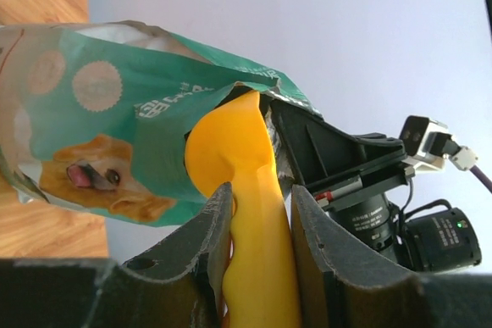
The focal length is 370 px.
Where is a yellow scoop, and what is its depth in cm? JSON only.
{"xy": [229, 147], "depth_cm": 18.0}
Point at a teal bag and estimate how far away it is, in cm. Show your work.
Position in the image: (99, 92)
Endpoints: (113, 217), (151, 26)
Size in the image = sqrt((151 - 113)^2 + (217 - 26)^2) = 195 px
True size ≈ 17.6 cm
Distance from the camera = focal length * true size / size in the image = 370 * 17.6 / 195 = 33.4 cm
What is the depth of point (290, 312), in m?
0.11
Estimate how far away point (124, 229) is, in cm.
78.5
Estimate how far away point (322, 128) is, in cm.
32.1
